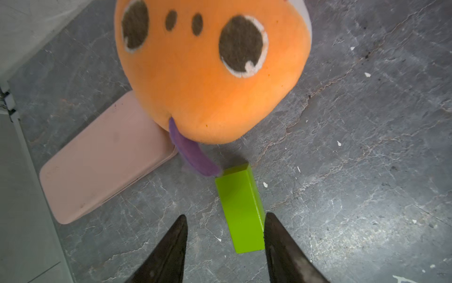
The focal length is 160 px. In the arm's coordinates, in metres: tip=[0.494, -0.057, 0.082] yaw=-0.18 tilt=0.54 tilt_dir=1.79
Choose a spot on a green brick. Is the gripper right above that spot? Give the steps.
Green brick: pixel (238, 210)
Going straight down, the gripper lands at: (234, 204)
Error right in the picture: about 0.003 m
Error up in the picture: about -0.005 m
Picture right, in the arm's axes = (cos(yaw), sin(yaw)) = (cos(-0.18), sin(-0.18)) = (0.984, -0.179)
Picture up, in the arm's axes = (-sin(yaw), cos(yaw)) = (0.179, 0.984)
Move = error right * picture right + error up * picture up = 0.003 * (0.984, -0.179) + (-0.005) * (0.179, 0.984) = (0.002, -0.005) m
Target = tip + move = (0.494, -0.057) + (0.002, -0.005) = (0.496, -0.062) m
Distance to move = sqrt(0.002^2 + (-0.005)^2) = 0.005 m
Lined up (within 0.02 m)? 0.005 < 0.02, so yes
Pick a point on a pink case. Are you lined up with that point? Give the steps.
Pink case: pixel (105, 157)
Going straight down, the gripper lands at: (234, 204)
Error right in the picture: about -0.126 m
Error up in the picture: about 0.033 m
Picture right, in the arm's axes = (cos(yaw), sin(yaw)) = (cos(-0.18), sin(-0.18)) = (0.984, -0.179)
Picture up, in the arm's axes = (-sin(yaw), cos(yaw)) = (0.179, 0.984)
Move = error right * picture right + error up * picture up = -0.126 * (0.984, -0.179) + 0.033 * (0.179, 0.984) = (-0.118, 0.055) m
Target = tip + move = (0.494, -0.057) + (-0.118, 0.055) = (0.376, -0.002) m
Distance to move = sqrt((-0.118)^2 + 0.055^2) = 0.130 m
Lined up (within 0.02 m)? 0.130 >= 0.02, so no
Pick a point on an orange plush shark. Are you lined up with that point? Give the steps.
Orange plush shark: pixel (210, 73)
Going straight down, the gripper lands at: (234, 204)
Error right in the picture: about -0.001 m
Error up in the picture: about 0.077 m
Picture right, in the arm's axes = (cos(yaw), sin(yaw)) = (cos(-0.18), sin(-0.18)) = (0.984, -0.179)
Picture up, in the arm's axes = (-sin(yaw), cos(yaw)) = (0.179, 0.984)
Move = error right * picture right + error up * picture up = -0.001 * (0.984, -0.179) + 0.077 * (0.179, 0.984) = (0.013, 0.076) m
Target = tip + move = (0.494, -0.057) + (0.013, 0.076) = (0.507, 0.019) m
Distance to move = sqrt(0.013^2 + 0.076^2) = 0.077 m
Lined up (within 0.02 m)? 0.077 >= 0.02, so no
